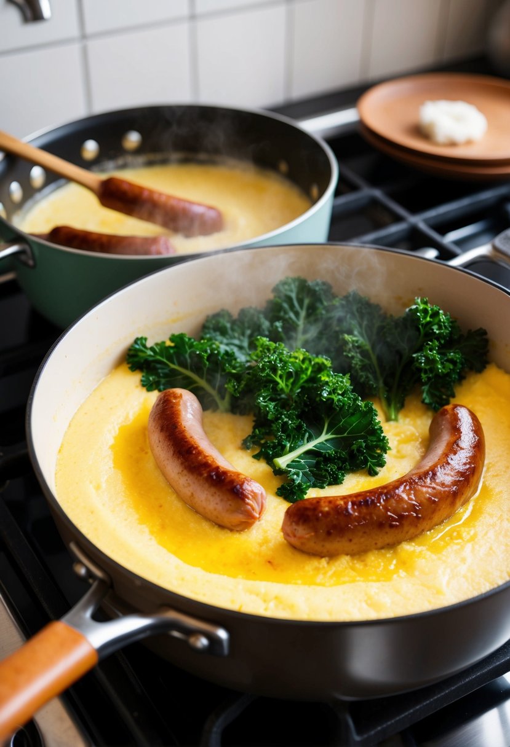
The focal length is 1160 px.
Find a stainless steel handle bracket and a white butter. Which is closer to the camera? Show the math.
Stainless steel handle bracket: pixel (135, 620), depth ~ 58.3 cm
White butter: pixel (451, 121), depth ~ 104.5 cm
Depths: 58.3 < 104.5
Closer to the camera: stainless steel handle bracket
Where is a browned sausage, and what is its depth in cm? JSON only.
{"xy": [397, 495], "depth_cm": 65.9}
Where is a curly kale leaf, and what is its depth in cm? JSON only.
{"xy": [406, 352], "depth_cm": 80.2}
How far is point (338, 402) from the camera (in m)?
0.739
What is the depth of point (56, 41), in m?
1.024
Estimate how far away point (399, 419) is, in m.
0.781
